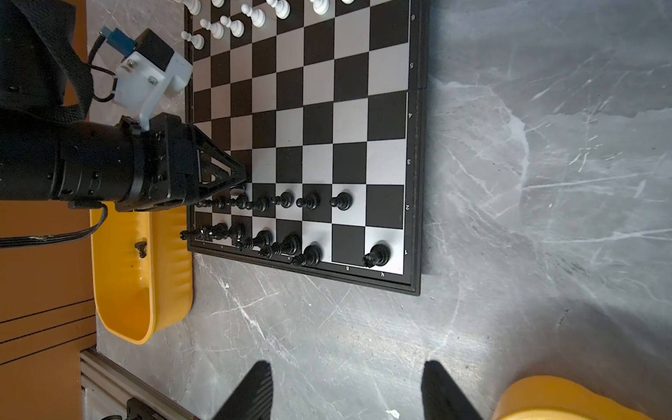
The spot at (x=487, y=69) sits 227 millimeters from the camera.
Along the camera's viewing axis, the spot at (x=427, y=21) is 230 millimeters out.
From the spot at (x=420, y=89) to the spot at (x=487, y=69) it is 54 millimeters.
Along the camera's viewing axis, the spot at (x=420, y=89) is 234 millimeters out.
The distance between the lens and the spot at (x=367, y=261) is 238 millimeters.
